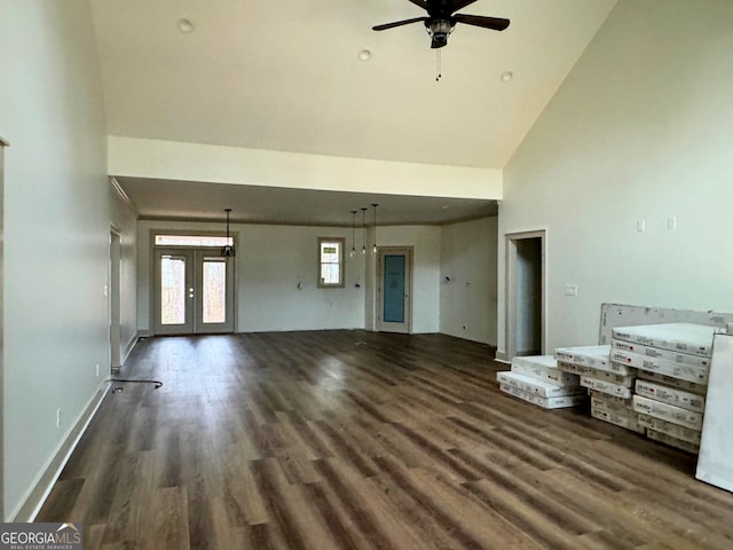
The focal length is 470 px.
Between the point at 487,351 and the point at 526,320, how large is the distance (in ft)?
3.66

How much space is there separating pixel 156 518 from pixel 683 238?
5.09 meters

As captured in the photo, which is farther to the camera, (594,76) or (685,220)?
(594,76)

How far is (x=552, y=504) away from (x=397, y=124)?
190 inches

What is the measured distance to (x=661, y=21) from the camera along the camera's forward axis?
4918mm

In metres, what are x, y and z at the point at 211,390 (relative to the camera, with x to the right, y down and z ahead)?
(-1.85, 1.37, 5.65)

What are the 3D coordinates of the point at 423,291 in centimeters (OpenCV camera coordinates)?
(133, 39, 1110)

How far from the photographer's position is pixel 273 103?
18.4 ft

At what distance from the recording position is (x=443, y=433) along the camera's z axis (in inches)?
163

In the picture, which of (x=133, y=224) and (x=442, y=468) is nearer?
(x=442, y=468)

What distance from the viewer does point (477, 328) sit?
973cm

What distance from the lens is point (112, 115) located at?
5398 mm

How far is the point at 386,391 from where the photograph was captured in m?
5.61

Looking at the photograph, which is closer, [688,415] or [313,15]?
[688,415]

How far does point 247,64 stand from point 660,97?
14.3 ft

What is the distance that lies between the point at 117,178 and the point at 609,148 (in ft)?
19.5

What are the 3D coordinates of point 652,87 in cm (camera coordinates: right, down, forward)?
(302, -198, 503)

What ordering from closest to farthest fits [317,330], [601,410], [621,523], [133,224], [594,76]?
[621,523]
[601,410]
[594,76]
[133,224]
[317,330]

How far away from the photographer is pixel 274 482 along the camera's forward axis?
315 cm

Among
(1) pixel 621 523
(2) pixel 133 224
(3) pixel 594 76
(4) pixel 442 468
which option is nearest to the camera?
(1) pixel 621 523

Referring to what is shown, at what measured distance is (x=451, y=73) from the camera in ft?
18.6

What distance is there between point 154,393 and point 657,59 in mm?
6605

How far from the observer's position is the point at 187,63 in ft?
16.2
